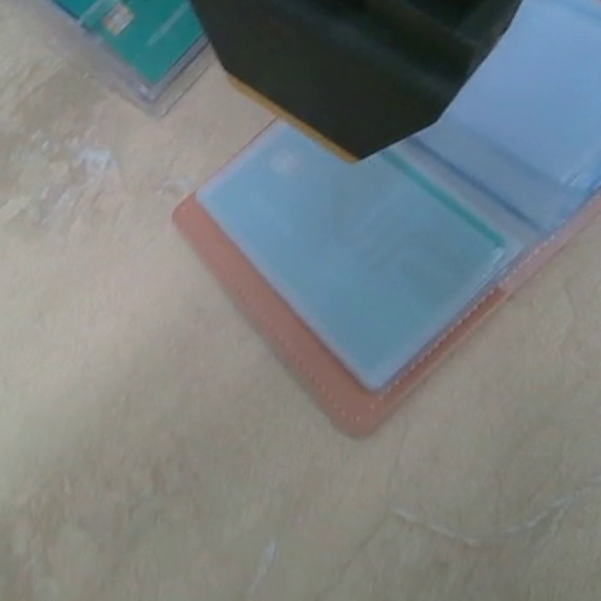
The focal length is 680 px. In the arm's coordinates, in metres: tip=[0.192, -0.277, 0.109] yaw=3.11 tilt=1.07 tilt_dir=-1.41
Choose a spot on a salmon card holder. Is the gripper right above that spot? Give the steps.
Salmon card holder: pixel (367, 266)
Going straight down, the gripper lands at: (414, 537)
Error right in the image: about -0.005 m
Error up in the image: about 0.073 m
Image right, in the arm's axes = (cos(yaw), sin(yaw)) = (cos(3.11), sin(3.11)) = (-1.000, 0.032)
Image up, in the arm's axes = (-sin(yaw), cos(yaw)) = (-0.032, -1.000)
Move = error right * image right + error up * image up = -0.005 * (-1.000, 0.032) + 0.073 * (-0.032, -1.000) = (0.003, -0.073) m
Target = tip + move = (0.192, -0.277) + (0.003, -0.073) = (0.195, -0.350) m
Length of the move = sqrt(0.003^2 + (-0.073)^2) = 0.073 m
Lined up (within 0.02 m)? 0.073 >= 0.02, so no
